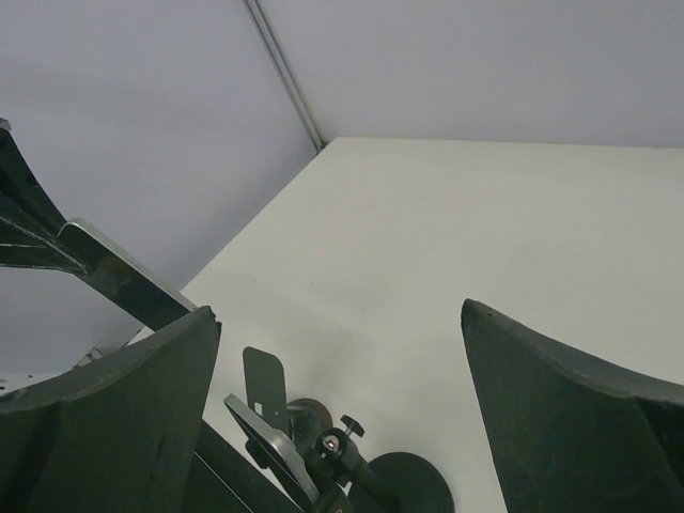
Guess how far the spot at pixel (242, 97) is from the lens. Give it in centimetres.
around 98.1 centimetres
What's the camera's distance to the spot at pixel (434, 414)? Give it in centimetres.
around 47.9 centimetres
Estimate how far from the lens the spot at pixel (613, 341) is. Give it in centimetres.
around 45.9 centimetres
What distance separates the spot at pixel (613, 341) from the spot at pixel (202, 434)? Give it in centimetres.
around 53.9 centimetres
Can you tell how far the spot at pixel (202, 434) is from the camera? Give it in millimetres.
around 587 millimetres
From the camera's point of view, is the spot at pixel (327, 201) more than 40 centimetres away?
yep
